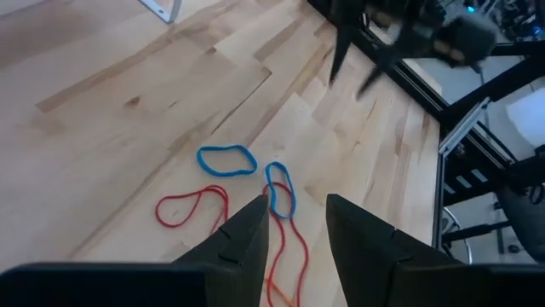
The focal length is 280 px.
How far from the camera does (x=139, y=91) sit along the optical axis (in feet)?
1.003

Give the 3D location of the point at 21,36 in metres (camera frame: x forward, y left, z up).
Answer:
(0.271, 0.251, 0.119)

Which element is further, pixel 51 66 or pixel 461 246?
pixel 461 246

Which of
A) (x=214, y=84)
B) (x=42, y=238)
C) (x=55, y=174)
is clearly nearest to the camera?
(x=42, y=238)

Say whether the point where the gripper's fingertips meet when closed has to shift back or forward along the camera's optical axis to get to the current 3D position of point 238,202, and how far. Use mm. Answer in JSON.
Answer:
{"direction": "forward", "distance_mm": 193}

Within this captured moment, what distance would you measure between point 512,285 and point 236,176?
291 millimetres

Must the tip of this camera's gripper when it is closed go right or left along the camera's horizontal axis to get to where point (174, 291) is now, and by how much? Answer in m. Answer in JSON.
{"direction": "left", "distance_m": 0.023}

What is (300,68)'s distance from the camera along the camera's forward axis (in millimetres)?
476

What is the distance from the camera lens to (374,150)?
0.471 meters

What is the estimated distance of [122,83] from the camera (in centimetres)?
30.0

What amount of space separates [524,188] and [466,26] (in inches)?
25.27

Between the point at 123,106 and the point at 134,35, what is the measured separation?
0.108 metres

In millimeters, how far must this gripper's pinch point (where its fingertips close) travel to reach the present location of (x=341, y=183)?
297

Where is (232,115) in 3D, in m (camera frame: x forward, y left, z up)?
(0.354, 0.055, 0.052)

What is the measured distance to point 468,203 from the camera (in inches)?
82.07

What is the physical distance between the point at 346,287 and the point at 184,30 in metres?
0.396

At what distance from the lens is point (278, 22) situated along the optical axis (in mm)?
512

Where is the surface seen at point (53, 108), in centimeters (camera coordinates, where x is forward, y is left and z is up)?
(25.4, 20.6, 4.4)

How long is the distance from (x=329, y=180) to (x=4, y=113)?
0.349 meters

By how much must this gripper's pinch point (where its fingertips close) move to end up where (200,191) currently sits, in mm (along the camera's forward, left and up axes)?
(176, 87, -17)

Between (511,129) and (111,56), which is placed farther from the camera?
(511,129)

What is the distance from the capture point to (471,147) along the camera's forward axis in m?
0.657

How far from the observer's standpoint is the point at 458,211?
195.2 centimetres

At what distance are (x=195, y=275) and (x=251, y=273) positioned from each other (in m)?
0.035

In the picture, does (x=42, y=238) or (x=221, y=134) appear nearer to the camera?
(x=42, y=238)

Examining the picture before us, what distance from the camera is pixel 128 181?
25.7cm

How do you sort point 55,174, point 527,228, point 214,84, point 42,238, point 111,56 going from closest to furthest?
point 42,238 → point 55,174 → point 111,56 → point 214,84 → point 527,228
